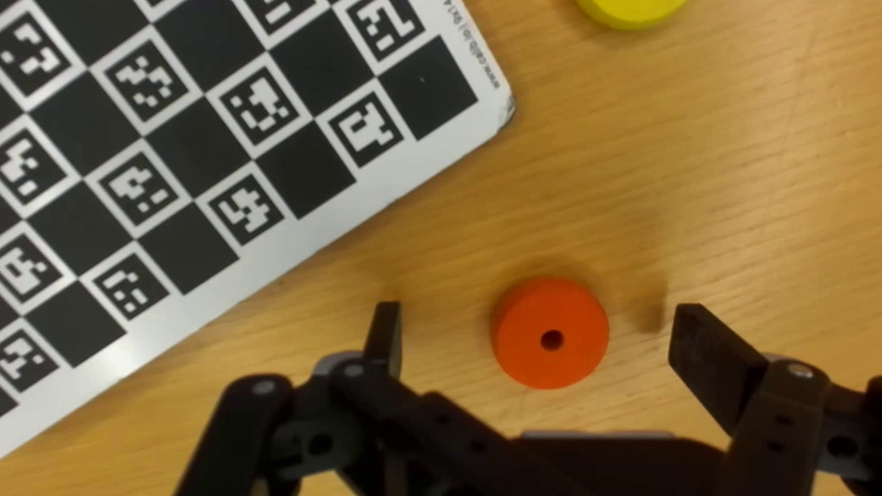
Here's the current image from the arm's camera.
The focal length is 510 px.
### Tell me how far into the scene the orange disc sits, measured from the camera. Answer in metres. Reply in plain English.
About 0.156m from the camera.

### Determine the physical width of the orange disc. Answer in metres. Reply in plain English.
Approximately 0.037m.

